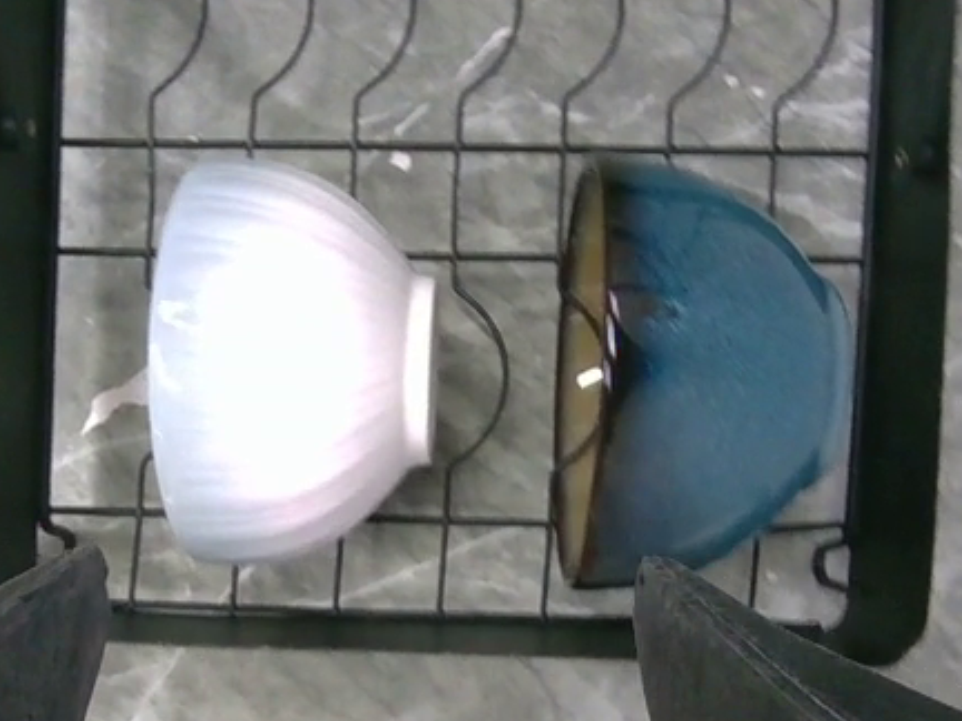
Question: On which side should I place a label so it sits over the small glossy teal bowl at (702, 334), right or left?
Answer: Right.

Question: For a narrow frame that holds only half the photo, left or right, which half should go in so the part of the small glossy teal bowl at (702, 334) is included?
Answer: Right.

